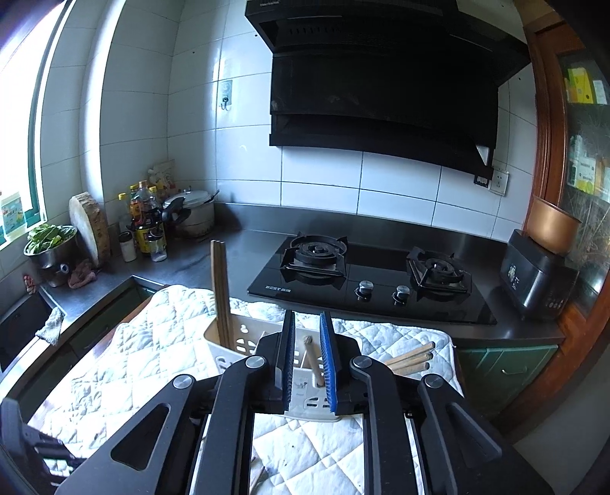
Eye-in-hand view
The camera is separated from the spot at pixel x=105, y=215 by 71.3 centimeters.
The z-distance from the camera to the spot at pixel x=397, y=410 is 5.3 centimeters.
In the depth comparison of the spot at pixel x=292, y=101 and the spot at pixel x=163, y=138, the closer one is the spot at pixel x=292, y=101.
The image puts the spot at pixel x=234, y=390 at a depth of 6.2 centimeters.
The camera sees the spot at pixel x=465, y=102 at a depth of 55.5 centimeters.
